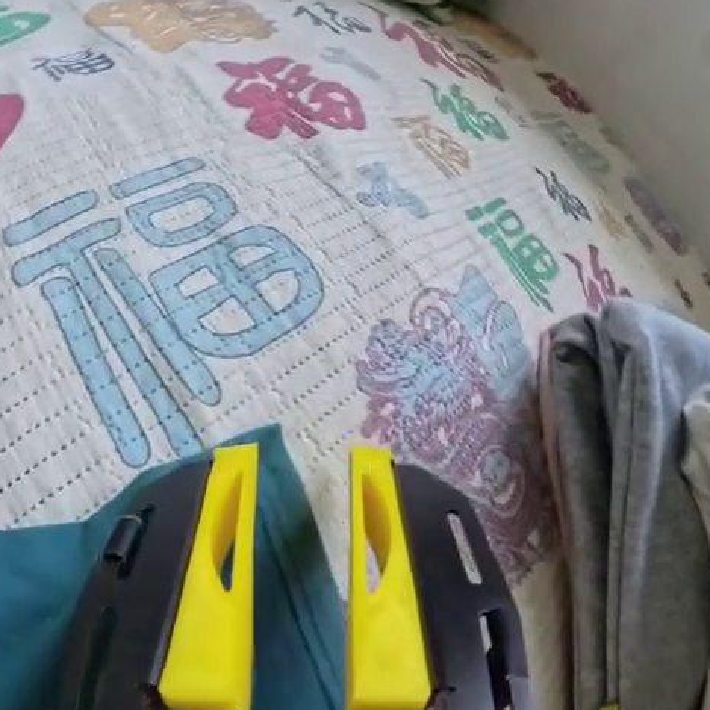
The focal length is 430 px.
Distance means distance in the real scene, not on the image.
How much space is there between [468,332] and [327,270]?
11.9cm

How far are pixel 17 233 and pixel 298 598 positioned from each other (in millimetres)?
280

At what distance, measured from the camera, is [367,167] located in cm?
38.6

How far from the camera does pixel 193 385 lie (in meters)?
0.223

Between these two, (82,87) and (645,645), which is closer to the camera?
(645,645)

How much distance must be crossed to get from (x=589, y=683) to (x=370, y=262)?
342mm

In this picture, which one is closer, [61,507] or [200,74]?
[61,507]

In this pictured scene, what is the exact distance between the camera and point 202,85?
360 millimetres

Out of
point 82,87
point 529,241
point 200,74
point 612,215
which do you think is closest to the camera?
point 82,87

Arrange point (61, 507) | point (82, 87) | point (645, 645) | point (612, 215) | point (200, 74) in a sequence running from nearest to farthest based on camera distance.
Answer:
point (61, 507)
point (645, 645)
point (82, 87)
point (200, 74)
point (612, 215)

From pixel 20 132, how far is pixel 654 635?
593 millimetres

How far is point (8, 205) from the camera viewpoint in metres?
0.224

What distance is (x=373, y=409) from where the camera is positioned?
264 mm

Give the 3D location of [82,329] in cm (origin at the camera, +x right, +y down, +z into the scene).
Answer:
(-15.0, -2.0, 21.0)

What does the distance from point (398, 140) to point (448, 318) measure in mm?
228

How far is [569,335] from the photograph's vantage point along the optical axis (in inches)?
11.18

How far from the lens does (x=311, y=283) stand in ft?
0.953

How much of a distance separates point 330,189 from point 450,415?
0.204 metres

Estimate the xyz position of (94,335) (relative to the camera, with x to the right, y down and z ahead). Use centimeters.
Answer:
(-14.3, -1.6, 21.1)

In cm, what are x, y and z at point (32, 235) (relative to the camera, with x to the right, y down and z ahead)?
(-19.9, -8.7, 22.2)

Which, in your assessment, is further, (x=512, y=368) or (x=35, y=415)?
(x=512, y=368)

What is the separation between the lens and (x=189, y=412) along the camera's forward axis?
0.215 meters

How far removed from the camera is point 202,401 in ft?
0.724
